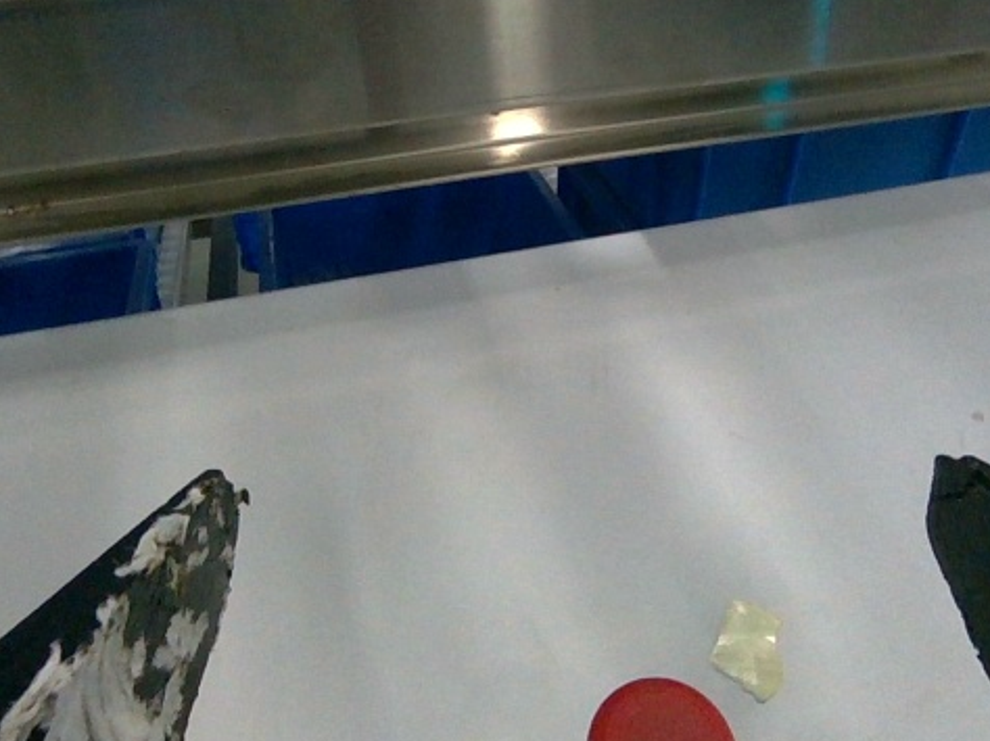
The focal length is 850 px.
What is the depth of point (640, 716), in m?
0.21
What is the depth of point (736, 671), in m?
0.30
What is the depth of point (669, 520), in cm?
34.8
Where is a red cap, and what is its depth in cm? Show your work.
Location: (658, 733)
Edges: (590, 732), (732, 732)
Size in the image = 732 - 590 = 142 px
Real size ≈ 3.6 cm
Distance = focal length * real size / size in the image = 850 * 3.6 / 142 = 21.5 cm
